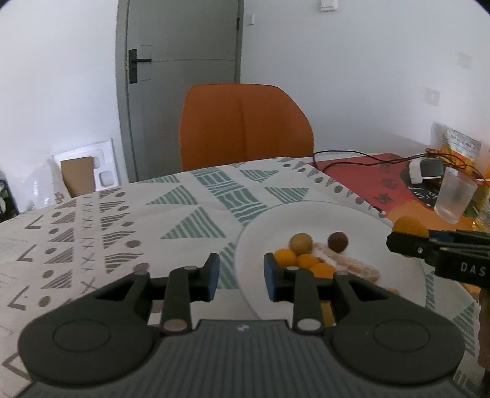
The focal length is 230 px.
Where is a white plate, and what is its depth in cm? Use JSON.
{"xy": [337, 220], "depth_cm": 26.9}
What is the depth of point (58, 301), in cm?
15.9
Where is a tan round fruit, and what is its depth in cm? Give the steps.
Position in the image: (301, 242)
Edges: (288, 246), (313, 242)
Span in pixels = sqrt((313 - 288)**2 + (246 - 242)**2) = 25 px
Physical span ~ 2.7 cm
Distance from the camera = focal length * physical span / span in pixels = 230 * 2.7 / 25 = 24.8 cm
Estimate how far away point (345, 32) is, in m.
0.684
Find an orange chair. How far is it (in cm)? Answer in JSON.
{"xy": [245, 125], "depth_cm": 71.2}
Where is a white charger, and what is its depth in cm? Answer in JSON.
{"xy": [426, 170], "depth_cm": 43.8}
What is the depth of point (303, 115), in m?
0.731
